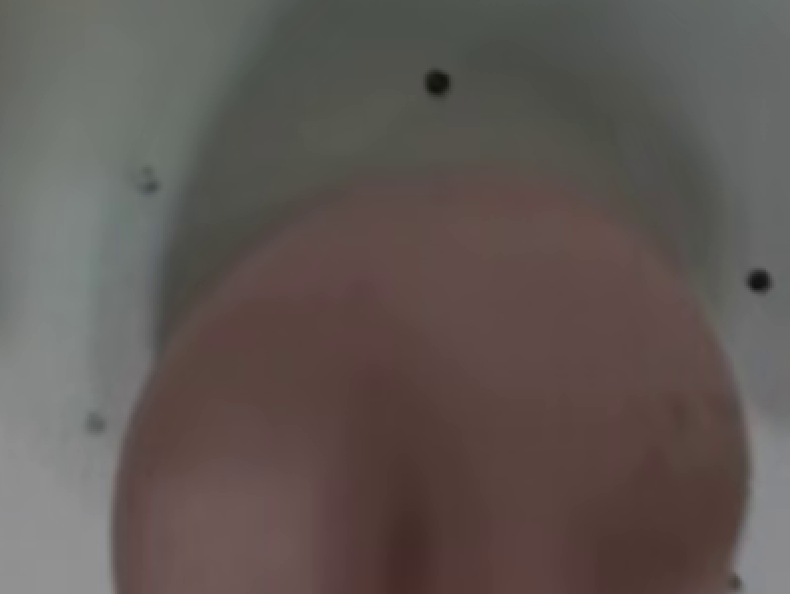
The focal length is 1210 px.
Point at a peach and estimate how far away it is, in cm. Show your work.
Position in the image: (435, 432)
Edges: (133, 422), (743, 422)
Span in pixels = 743 - 133 = 610 px
Real span ~ 6.3 cm
Depth = focal length * real span / span in pixels = 1210 * 6.3 / 610 = 12.5 cm
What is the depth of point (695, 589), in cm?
12.2
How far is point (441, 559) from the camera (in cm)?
11.6
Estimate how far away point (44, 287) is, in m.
0.14
